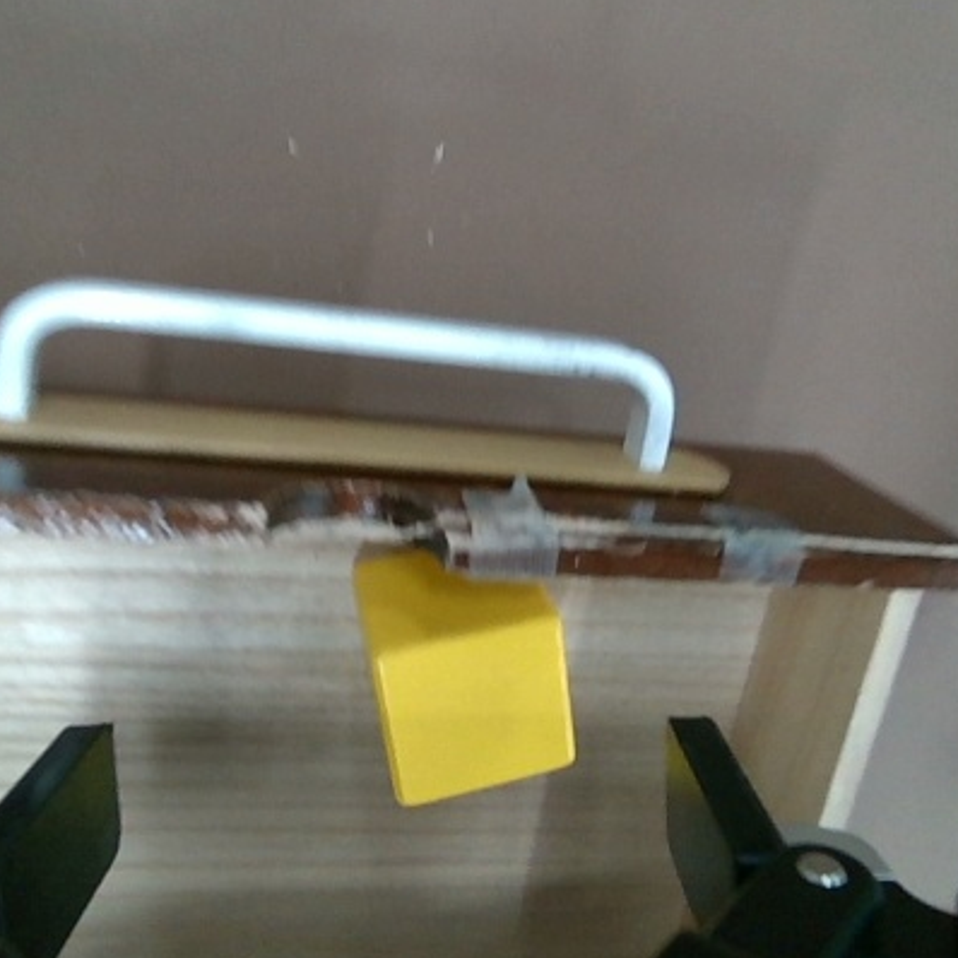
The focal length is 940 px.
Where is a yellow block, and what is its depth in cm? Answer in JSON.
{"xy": [463, 677], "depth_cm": 22.4}
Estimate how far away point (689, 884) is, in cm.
13.6
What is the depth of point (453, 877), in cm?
30.9
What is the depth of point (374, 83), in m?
0.342
